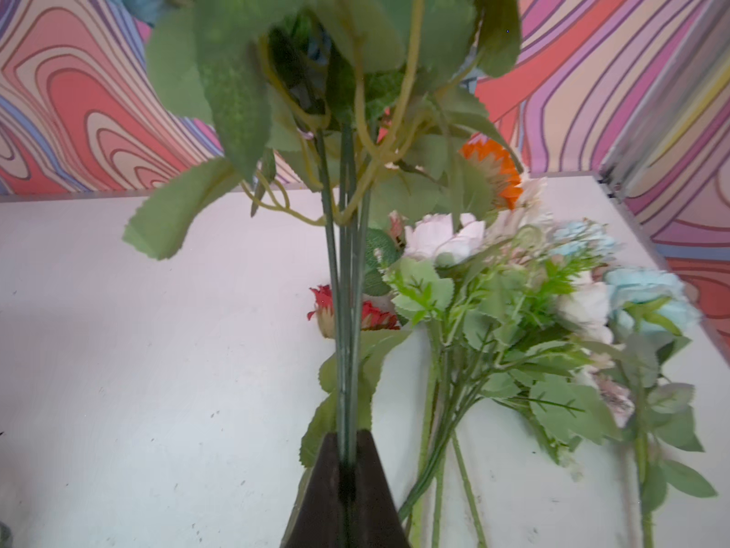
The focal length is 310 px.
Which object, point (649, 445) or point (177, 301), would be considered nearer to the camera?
point (649, 445)

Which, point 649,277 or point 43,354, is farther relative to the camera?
point 43,354

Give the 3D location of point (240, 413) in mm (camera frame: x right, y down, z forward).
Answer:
(-118, 123, 283)

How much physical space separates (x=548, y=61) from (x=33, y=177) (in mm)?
779

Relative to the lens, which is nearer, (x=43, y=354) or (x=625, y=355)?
(x=625, y=355)

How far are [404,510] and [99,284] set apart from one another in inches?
16.47

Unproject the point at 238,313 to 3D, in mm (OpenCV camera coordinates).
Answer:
(-146, 42, 344)

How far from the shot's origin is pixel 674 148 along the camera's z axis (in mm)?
402

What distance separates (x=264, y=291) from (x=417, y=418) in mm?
214

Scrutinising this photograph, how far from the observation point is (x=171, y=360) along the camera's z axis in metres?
0.31

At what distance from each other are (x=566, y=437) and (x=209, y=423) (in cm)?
29.9

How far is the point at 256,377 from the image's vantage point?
0.30 m

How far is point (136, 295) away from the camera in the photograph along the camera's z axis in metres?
0.36

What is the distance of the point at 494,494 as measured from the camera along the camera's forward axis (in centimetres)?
24.8

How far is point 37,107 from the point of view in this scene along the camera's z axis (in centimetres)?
39.9

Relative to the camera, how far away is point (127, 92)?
39.4 cm

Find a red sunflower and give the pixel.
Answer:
(376, 319)

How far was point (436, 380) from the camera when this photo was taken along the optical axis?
273mm
